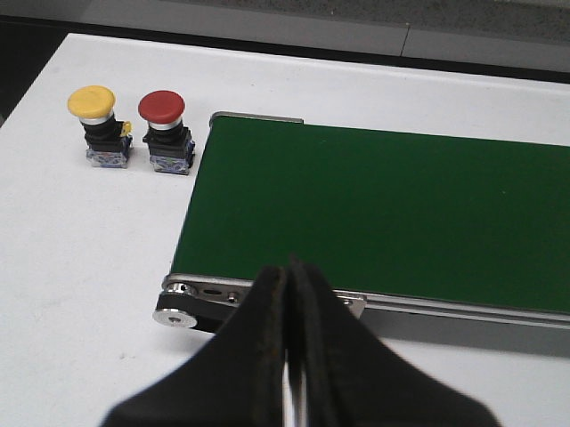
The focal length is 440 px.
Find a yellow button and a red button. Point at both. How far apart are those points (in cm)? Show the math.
Yellow button: at (90, 101), depth ≈ 37.0 cm
Red button: at (161, 107), depth ≈ 36.8 cm
Gap across the image ≈ 6.0 cm
Depth gap = 37.0 − 36.8 = 0.2 cm
Total distance = √(gap across the image² + depth gap²) = √(6.0² + 0.2²) = 6.0 cm
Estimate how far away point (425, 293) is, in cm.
28.1
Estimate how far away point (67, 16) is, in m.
0.547
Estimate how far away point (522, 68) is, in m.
0.524
